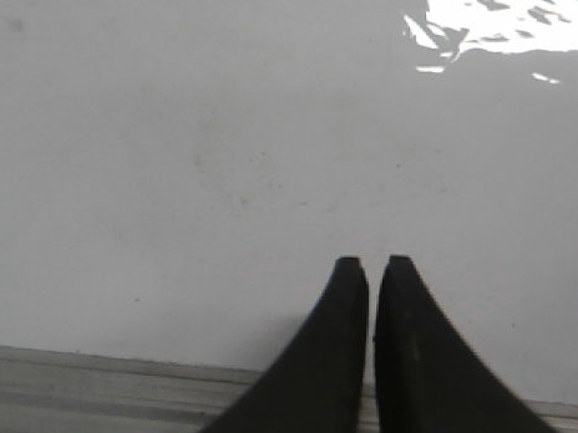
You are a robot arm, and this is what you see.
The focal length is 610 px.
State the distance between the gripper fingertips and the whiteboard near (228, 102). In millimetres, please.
Approximately 67mm
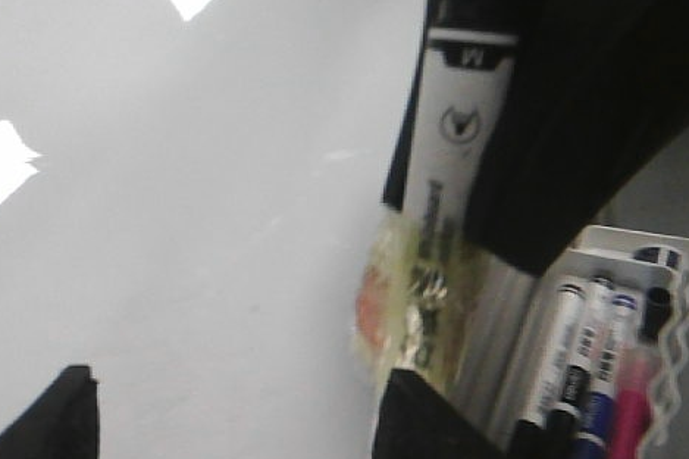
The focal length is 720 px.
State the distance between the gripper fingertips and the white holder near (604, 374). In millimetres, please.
Approximately 383mm
